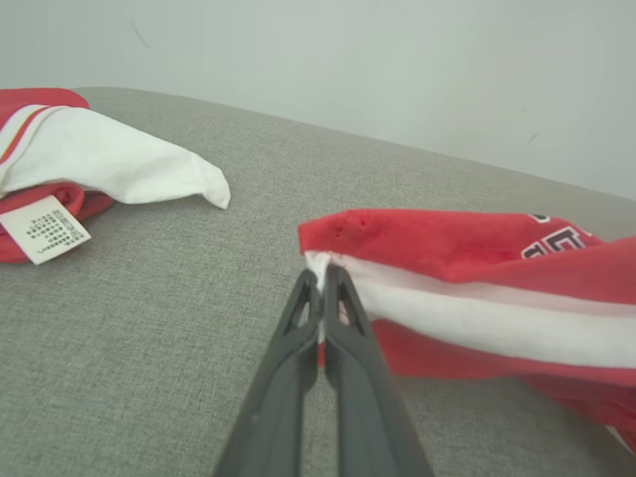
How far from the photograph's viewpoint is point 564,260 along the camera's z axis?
0.393 ft

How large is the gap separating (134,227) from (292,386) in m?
0.179

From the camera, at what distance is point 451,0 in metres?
0.506

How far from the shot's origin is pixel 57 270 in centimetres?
18.0

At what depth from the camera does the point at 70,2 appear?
0.548m

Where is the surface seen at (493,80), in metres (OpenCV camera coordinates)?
(0.250, -0.225, 0.548)

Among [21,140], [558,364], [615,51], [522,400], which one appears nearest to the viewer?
[558,364]

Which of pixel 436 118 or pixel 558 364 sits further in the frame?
pixel 436 118

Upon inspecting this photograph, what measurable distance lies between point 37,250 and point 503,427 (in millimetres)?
225

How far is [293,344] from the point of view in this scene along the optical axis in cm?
7.7

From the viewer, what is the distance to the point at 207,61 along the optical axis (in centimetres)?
57.4

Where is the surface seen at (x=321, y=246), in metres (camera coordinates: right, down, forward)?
(0.001, 0.002, 0.108)

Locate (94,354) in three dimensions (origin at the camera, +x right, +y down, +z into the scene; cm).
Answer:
(-9.4, 4.9, 15.1)

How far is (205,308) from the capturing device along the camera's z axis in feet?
0.578

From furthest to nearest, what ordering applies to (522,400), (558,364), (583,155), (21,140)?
1. (583,155)
2. (21,140)
3. (522,400)
4. (558,364)

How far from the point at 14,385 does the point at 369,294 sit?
14.2 cm

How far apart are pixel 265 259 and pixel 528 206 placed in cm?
24.6

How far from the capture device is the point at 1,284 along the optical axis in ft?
0.554

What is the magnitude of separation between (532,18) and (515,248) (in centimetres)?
52.2

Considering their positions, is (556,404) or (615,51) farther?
(615,51)

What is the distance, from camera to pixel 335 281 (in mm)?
99

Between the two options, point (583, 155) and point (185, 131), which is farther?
point (583, 155)

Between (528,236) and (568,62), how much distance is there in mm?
537
